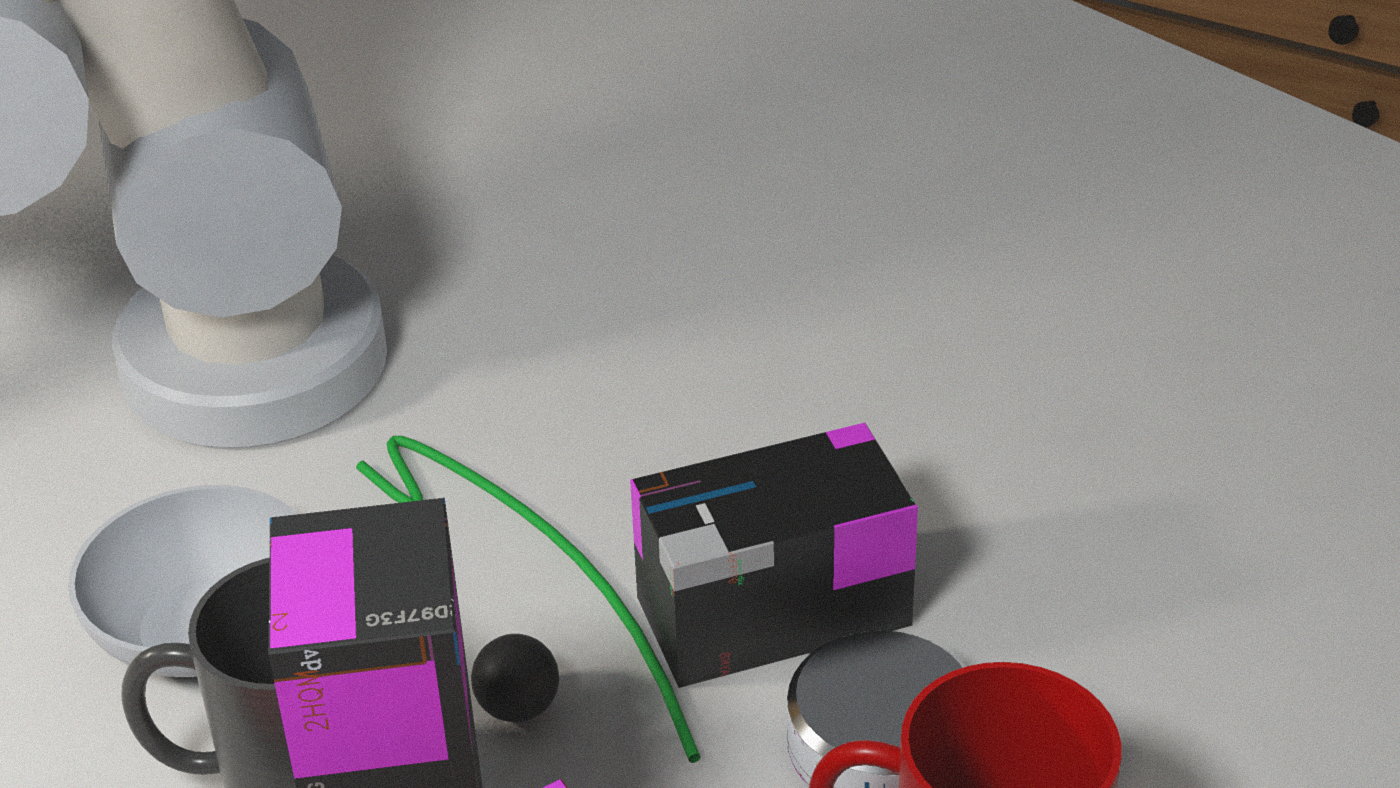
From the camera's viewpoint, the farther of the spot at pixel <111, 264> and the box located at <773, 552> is the spot at pixel <111, 264>.
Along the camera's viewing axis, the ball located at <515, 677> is 0.998 metres out.
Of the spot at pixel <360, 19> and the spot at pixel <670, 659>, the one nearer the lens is the spot at pixel <670, 659>.
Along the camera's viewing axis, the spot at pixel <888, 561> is 1.031 metres out.
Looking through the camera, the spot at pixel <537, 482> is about 1.151 metres away.
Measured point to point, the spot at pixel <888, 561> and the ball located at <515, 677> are 0.178 metres apart.
